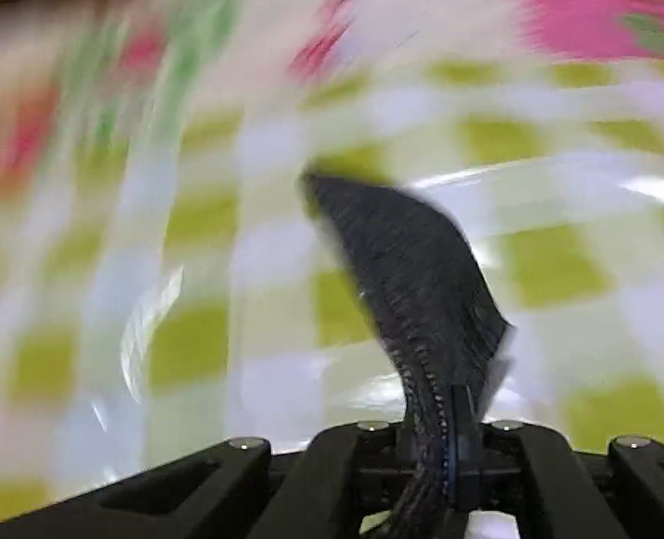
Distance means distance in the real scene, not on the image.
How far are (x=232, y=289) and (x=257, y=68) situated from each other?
302 mm

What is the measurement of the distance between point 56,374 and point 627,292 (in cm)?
34.5

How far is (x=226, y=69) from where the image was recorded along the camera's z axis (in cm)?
57.5

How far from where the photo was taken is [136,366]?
0.330 metres

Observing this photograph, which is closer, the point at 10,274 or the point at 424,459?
the point at 424,459

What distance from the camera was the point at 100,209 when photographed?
450 mm

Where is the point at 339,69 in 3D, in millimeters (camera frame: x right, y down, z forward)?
(3, -180, 502)

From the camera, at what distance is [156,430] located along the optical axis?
11.57 inches

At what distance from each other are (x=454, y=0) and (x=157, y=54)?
0.369 m

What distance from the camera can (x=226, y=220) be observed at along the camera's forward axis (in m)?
0.401

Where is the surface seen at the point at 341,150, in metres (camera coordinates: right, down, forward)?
(0.006, -0.084, 0.406)

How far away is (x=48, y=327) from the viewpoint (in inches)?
14.49

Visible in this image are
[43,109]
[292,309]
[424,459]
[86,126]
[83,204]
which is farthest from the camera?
[43,109]

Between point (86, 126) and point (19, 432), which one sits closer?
point (19, 432)

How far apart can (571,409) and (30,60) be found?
0.974 metres

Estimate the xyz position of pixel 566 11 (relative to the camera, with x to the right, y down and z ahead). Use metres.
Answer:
(0.254, -0.292, 0.565)

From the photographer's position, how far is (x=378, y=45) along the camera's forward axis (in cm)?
53.7

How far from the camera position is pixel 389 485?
8.4 cm

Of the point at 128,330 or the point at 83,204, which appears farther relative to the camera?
the point at 83,204

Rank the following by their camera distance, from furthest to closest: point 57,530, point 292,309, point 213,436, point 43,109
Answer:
point 43,109 → point 292,309 → point 213,436 → point 57,530

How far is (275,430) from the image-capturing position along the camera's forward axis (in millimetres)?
273

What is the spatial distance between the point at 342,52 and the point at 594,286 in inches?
14.34

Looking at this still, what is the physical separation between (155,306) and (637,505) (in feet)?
1.096
